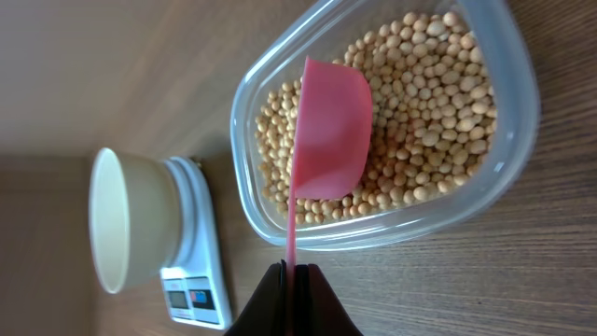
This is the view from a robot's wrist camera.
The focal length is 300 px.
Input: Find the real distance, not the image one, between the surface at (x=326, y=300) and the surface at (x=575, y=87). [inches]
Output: 6.0in
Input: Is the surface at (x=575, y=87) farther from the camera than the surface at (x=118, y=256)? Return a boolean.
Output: False
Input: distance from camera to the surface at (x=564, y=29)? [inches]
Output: 5.4in
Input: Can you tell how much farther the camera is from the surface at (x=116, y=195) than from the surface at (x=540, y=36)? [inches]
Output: 10.7in
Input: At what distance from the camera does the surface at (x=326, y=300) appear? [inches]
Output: 2.7in
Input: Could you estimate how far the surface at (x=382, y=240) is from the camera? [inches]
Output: 5.2in
